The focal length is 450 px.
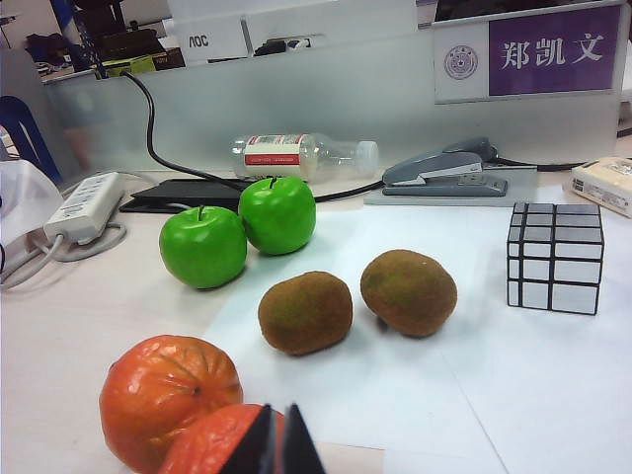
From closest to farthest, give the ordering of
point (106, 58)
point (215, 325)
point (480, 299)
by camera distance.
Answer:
point (480, 299) → point (215, 325) → point (106, 58)

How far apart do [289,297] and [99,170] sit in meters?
0.702

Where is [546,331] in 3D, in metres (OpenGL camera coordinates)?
(0.153, -0.065, -0.308)

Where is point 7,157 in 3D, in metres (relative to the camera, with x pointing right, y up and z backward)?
(-0.526, 0.131, -0.754)

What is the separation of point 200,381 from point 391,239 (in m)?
0.260

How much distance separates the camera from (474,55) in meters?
0.501

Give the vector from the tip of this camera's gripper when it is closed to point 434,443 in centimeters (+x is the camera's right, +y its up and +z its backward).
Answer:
(7.2, -7.9, -15.6)

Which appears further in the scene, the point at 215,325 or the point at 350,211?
the point at 350,211

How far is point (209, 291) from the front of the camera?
431 mm

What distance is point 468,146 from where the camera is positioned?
48.1 cm

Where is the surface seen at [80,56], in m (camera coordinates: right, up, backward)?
(-0.485, 0.360, -0.907)

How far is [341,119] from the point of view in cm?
61.5

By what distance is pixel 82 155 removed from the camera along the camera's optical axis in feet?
2.823

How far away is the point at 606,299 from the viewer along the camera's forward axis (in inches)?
12.73

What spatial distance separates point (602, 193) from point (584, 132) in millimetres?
109

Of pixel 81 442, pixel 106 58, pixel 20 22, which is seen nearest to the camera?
pixel 81 442

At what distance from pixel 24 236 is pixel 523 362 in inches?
22.67

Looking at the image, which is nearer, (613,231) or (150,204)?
(613,231)

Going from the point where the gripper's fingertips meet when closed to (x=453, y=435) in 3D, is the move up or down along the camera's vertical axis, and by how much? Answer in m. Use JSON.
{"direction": "down", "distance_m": 0.076}

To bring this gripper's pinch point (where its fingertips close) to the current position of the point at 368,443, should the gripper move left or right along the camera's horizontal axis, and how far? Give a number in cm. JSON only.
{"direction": "right", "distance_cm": 3.6}

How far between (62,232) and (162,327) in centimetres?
25.2

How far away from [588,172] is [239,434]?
1.356ft

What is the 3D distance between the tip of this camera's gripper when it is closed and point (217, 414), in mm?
131

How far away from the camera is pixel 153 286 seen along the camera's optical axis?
461mm

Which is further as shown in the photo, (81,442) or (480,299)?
(480,299)

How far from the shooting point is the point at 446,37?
0.502 metres

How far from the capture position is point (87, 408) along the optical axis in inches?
12.90
